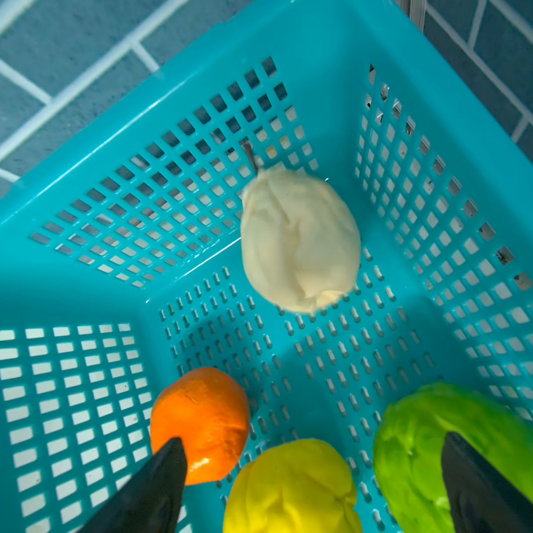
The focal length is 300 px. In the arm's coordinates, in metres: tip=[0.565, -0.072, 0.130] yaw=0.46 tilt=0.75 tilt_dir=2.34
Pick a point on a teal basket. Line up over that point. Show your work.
Teal basket: pixel (69, 152)
Where the gripper would land: (349, 400)
Error right in the image ≈ -0.123 m
Error up in the image ≈ 0.120 m
Image right, in the arm's axes = (cos(yaw), sin(yaw)) = (cos(0.46), sin(0.46)) = (0.896, 0.444)
Image up, in the arm's axes = (-sin(yaw), cos(yaw)) = (-0.444, 0.896)
Move = error right · image right + error up · image up = -0.123 · (0.896, 0.444) + 0.120 · (-0.444, 0.896) = (-0.163, 0.053) m
New position = tip + move = (0.565, -0.072) + (-0.163, 0.053) = (0.402, -0.019) m
Distance to move = √((-0.163)² + 0.053²) = 0.171 m
Lined up before the move (within 0.02 m)? 0.171 ≥ 0.02, so no
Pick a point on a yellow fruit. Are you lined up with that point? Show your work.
Yellow fruit: pixel (291, 484)
Where the gripper would land: (349, 400)
Error right in the image ≈ -0.019 m
Error up in the image ≈ -0.027 m
Image right, in the arm's axes = (cos(yaw), sin(yaw)) = (cos(0.46), sin(0.46)) = (0.896, 0.444)
Image up, in the arm's axes = (-sin(yaw), cos(yaw)) = (-0.444, 0.896)
Move = error right · image right + error up · image up = -0.019 · (0.896, 0.444) + (-0.027) · (-0.444, 0.896) = (-0.005, -0.033) m
New position = tip + move = (0.565, -0.072) + (-0.005, -0.033) = (0.560, -0.105) m
Distance to move = √((-0.005)² + (-0.033)²) = 0.033 m
Lined up (within 0.02 m)? 0.033 ≥ 0.02, so no
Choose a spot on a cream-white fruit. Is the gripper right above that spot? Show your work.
Cream-white fruit: pixel (298, 240)
Where the gripper would land: (349, 400)
Error right in the image ≈ -0.018 m
Error up in the image ≈ 0.084 m
Image right, in the arm's axes = (cos(yaw), sin(yaw)) = (cos(0.46), sin(0.46)) = (0.896, 0.444)
Image up, in the arm's axes = (-sin(yaw), cos(yaw)) = (-0.444, 0.896)
Move = error right · image right + error up · image up = -0.018 · (0.896, 0.444) + 0.084 · (-0.444, 0.896) = (-0.053, 0.067) m
New position = tip + move = (0.565, -0.072) + (-0.053, 0.067) = (0.512, -0.005) m
Distance to move = √((-0.053)² + 0.067²) = 0.085 m
Lined up (within 0.02 m)? 0.085 ≥ 0.02, so no
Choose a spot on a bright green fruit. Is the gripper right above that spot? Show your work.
Bright green fruit: pixel (411, 443)
Where the gripper would land: (349, 400)
Error right in the image ≈ 0.034 m
Error up in the image ≈ -0.008 m
Image right, in the arm's axes = (cos(yaw), sin(yaw)) = (cos(0.46), sin(0.46)) = (0.896, 0.444)
Image up, in the arm's axes = (-sin(yaw), cos(yaw)) = (-0.444, 0.896)
Move = error right · image right + error up · image up = 0.034 · (0.896, 0.444) + (-0.008) · (-0.444, 0.896) = (0.034, 0.008) m
New position = tip + move = (0.565, -0.072) + (0.034, 0.008) = (0.599, -0.064) m
Distance to move = √(0.034² + 0.008²) = 0.035 m
Lined up (within 0.02 m)? 0.035 ≥ 0.02, so no
